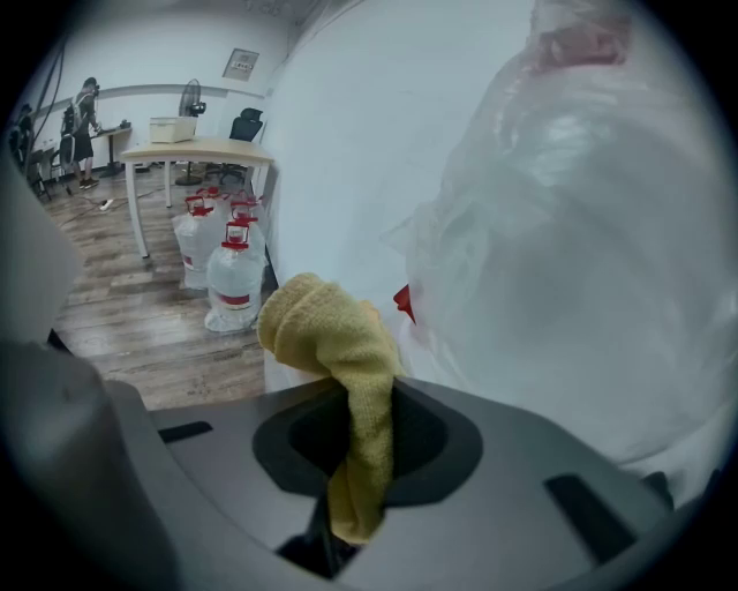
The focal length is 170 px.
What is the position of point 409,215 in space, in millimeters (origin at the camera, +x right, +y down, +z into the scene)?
(88, -164, 345)

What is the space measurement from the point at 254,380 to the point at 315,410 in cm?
90.0

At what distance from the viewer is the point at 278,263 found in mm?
995

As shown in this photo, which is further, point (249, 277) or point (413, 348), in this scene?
point (249, 277)

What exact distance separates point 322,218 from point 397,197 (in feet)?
1.071

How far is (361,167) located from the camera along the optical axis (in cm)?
42.4

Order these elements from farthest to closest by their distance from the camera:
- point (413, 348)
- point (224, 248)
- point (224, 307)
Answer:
point (224, 307)
point (224, 248)
point (413, 348)

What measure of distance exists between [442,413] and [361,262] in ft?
1.413

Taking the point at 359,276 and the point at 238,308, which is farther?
the point at 238,308

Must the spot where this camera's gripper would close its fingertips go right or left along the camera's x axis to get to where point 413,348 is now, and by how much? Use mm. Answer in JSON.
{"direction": "right", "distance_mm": 46}

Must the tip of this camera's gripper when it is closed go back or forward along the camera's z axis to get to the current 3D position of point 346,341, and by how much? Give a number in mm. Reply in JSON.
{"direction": "back", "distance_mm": 20}

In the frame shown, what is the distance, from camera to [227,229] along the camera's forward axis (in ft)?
2.037

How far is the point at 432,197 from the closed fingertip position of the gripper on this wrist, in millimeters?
335

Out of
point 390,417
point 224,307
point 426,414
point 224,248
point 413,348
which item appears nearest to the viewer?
point 426,414

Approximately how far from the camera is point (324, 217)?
1.891 ft

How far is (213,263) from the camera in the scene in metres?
0.613

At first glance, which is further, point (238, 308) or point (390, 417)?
point (238, 308)

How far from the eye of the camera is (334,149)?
50.0cm

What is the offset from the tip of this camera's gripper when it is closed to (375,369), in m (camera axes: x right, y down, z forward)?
(0.011, -0.012, -0.018)

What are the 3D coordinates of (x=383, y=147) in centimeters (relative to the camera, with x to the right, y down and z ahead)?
(3.8, -36.6, 36.2)

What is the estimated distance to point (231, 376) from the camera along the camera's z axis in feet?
2.144

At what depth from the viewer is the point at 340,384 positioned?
87 millimetres

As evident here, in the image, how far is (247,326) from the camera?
2.756 feet

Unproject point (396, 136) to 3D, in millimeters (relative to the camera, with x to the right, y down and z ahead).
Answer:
(67, -372, 331)

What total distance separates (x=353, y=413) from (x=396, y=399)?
24 mm

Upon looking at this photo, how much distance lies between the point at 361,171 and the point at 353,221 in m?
0.143

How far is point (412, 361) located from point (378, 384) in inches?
2.55
